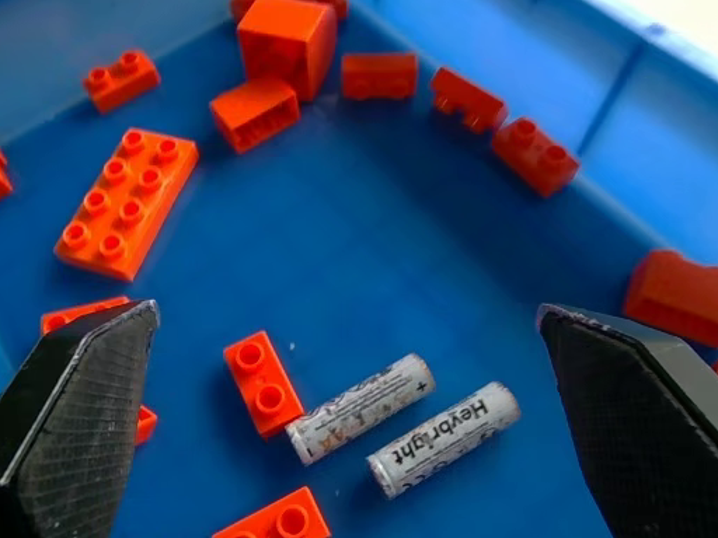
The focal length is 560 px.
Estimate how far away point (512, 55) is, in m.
0.202
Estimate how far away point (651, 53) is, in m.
0.162
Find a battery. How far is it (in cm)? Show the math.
Location: (373, 399)
Opposite edges: (295, 447), (428, 368)
Size in pixels = sqrt((428 - 295)^2 + (447 - 368)^2) = 155 px
Actual size: about 4.5 cm
Distance from the camera = focal length * actual size / size in pixels = 560 * 4.5 / 155 = 16.3 cm
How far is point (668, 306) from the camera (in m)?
0.168
